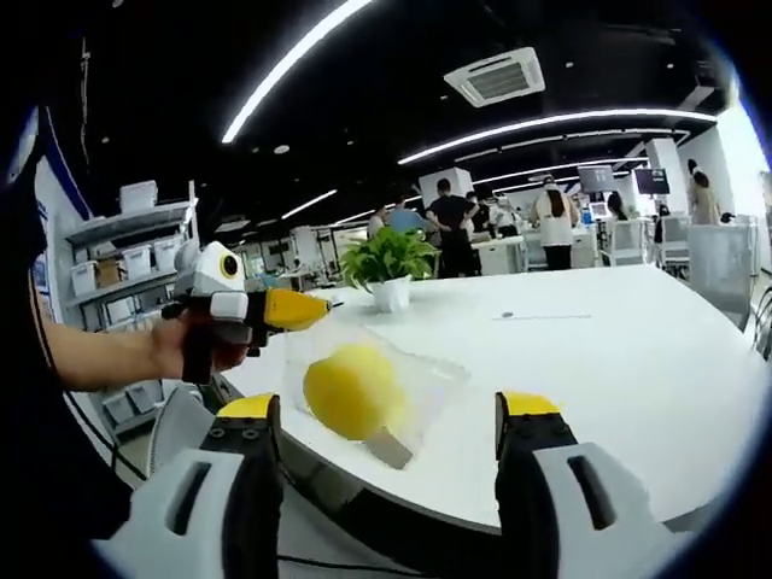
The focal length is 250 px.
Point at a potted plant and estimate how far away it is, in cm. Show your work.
Position in the image: (381, 264)
Endpoints: (367, 289), (413, 232)
Size in the image = √((413 − 367)² + (289 − 232)²) = 73 px
Physical size ≈ 27.9 cm
Distance from the camera = focal length × physical size / size in the image = 250 × 27.9 / 73 = 95.5 cm
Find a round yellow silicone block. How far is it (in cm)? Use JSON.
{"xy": [352, 391], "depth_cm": 15.7}
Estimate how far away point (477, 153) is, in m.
4.489
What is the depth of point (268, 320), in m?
0.175
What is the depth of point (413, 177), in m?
5.408
